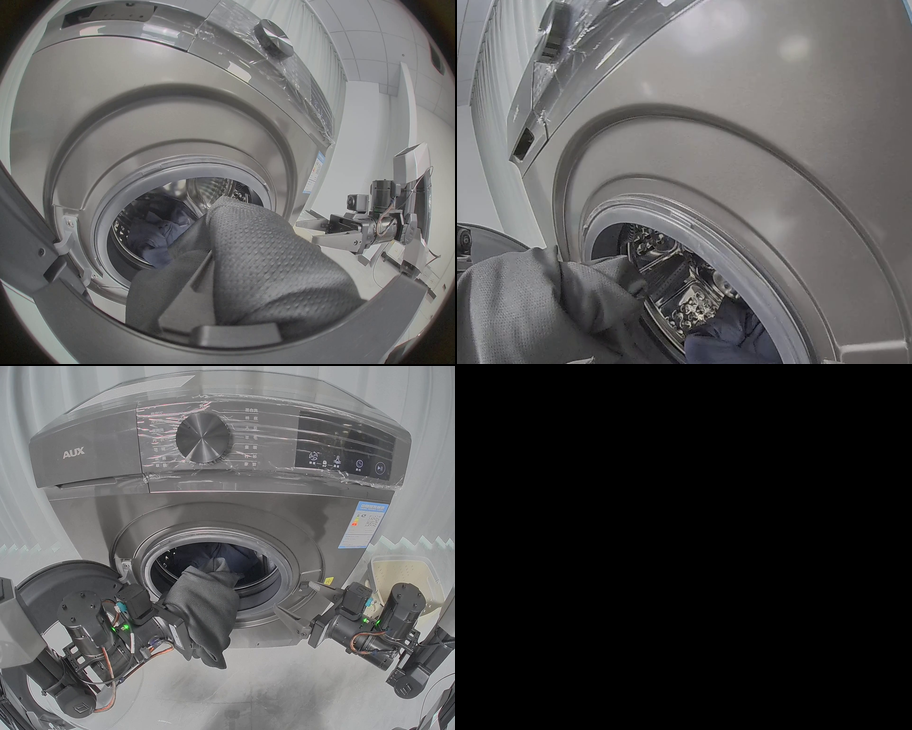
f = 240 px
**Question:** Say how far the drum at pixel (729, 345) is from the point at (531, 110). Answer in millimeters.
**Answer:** 449

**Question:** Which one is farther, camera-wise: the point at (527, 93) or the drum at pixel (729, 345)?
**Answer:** drum at pixel (729, 345)

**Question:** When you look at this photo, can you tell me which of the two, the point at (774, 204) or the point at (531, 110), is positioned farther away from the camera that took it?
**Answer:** point at (531, 110)

